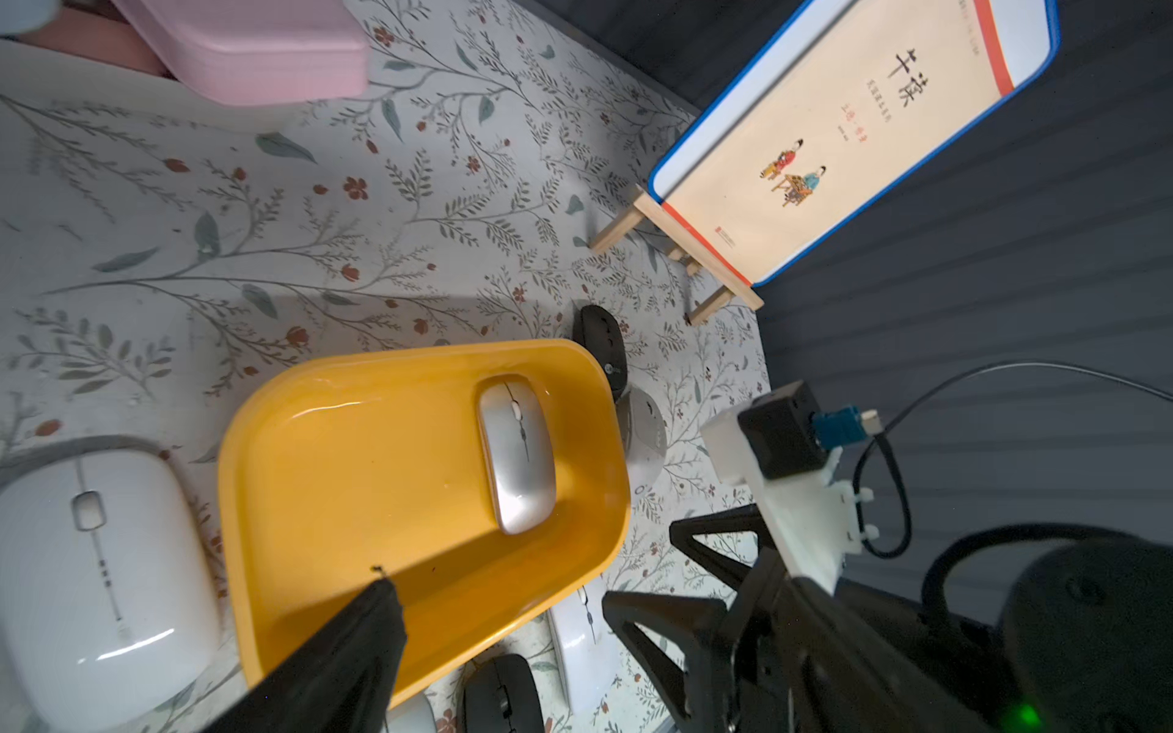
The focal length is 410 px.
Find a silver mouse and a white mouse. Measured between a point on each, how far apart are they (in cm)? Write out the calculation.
Silver mouse: pixel (515, 436), depth ≈ 30.9 cm
White mouse: pixel (107, 599), depth ≈ 16.7 cm
Offset across the image ≈ 14.8 cm
Depth offset = 30.9 − 16.7 = 14.2 cm
Total distance = √(offset across the image² + depth offset²) = √(14.8² + 14.2²) = 20.5 cm
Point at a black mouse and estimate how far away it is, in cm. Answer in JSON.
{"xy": [503, 706], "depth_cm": 27.5}
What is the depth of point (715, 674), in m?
0.16
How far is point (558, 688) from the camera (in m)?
0.33
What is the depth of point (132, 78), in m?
0.20
